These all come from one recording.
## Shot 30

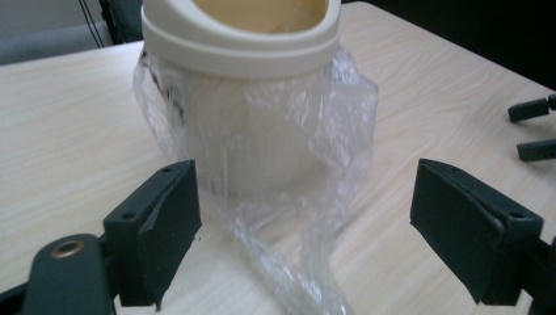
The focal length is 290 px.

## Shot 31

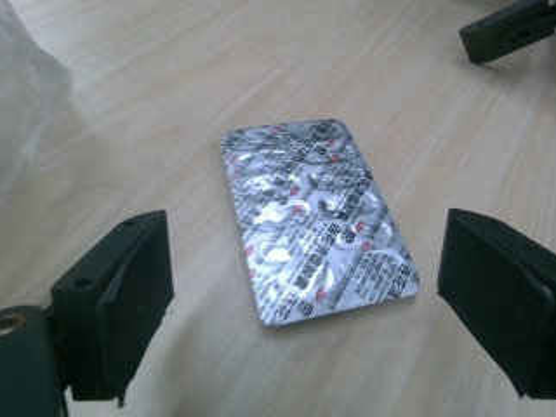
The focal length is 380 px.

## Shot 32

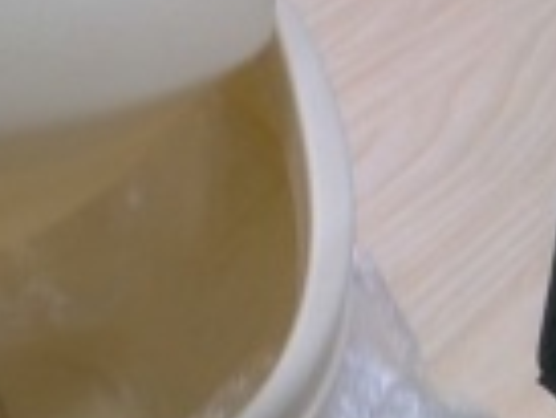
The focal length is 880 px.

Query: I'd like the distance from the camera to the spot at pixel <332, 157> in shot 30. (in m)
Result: ~0.191 m
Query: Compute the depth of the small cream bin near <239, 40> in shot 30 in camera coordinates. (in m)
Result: ~0.149 m
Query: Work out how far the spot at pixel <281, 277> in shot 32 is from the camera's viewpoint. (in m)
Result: ~0.150 m
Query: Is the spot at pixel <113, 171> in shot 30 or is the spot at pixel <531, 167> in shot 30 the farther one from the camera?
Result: The spot at pixel <531, 167> in shot 30
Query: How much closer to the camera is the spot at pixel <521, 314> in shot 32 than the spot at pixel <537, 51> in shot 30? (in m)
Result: 0.311 m
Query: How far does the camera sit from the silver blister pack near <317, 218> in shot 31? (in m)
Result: ~0.140 m
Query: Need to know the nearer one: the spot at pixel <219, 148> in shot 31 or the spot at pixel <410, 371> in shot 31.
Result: The spot at pixel <410, 371> in shot 31
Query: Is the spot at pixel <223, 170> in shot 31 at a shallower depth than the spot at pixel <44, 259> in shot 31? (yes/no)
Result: No
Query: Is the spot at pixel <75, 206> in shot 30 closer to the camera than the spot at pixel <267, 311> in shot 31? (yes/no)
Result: No
